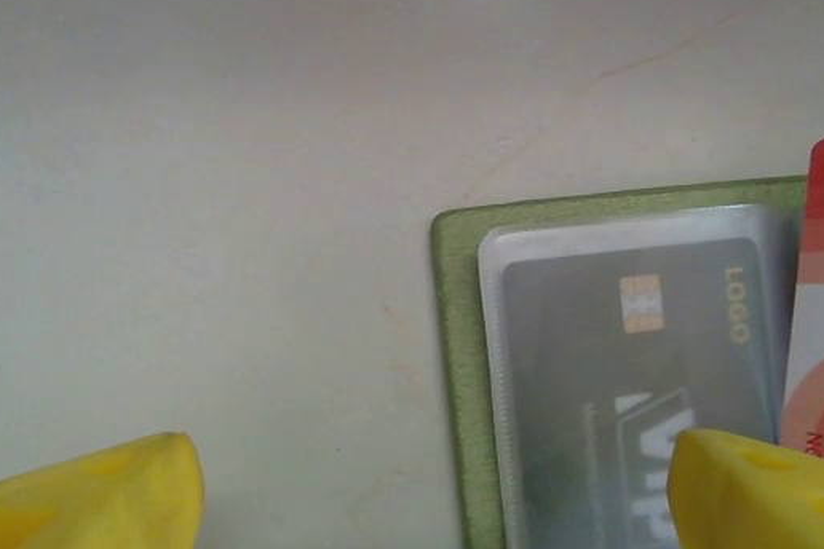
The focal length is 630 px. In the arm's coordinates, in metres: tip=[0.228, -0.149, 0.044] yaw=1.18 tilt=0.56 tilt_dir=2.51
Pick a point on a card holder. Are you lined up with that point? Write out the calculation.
Card holder: pixel (457, 390)
Spot straight below the gripper: (410, 420)
Error right in the image ≈ 0.009 m
Error up in the image ≈ 0.006 m
Image right, in the arm's axes = (cos(yaw), sin(yaw)) = (cos(1.18), sin(1.18)) = (0.381, 0.925)
Image up, in the arm's axes = (-sin(yaw), cos(yaw)) = (-0.925, 0.381)
Move = error right * image right + error up * image up = 0.009 * (0.381, 0.925) + 0.006 * (-0.925, 0.381) = (-0.002, 0.011) m
New position = tip + move = (0.228, -0.149) + (-0.002, 0.011) = (0.226, -0.138) m
Distance to move = sqrt((-0.002)^2 + 0.011^2) = 0.011 m
Lined up (within 0.02 m)? 0.011 < 0.02, so yes
